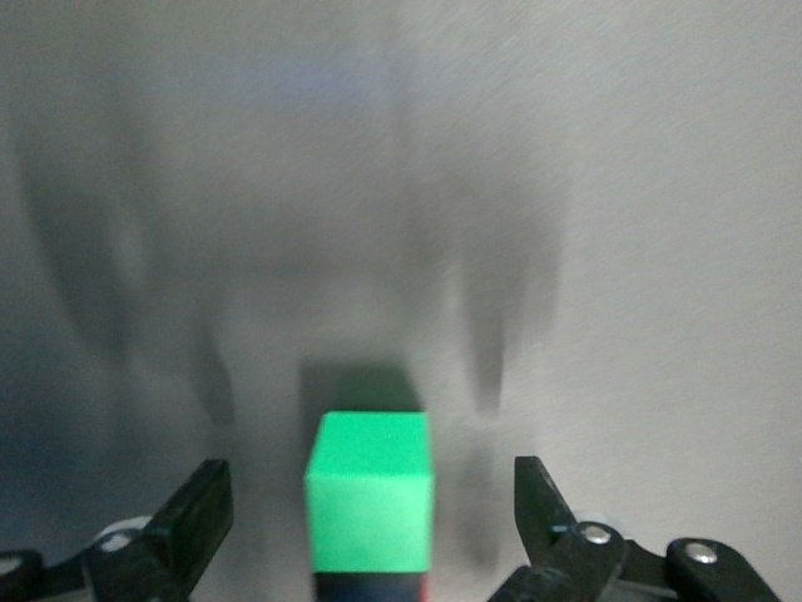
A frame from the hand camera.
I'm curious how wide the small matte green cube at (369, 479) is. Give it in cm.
3.5 cm, roughly.
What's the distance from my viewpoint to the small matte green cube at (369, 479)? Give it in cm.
Roughly 13.4 cm from the viewpoint.
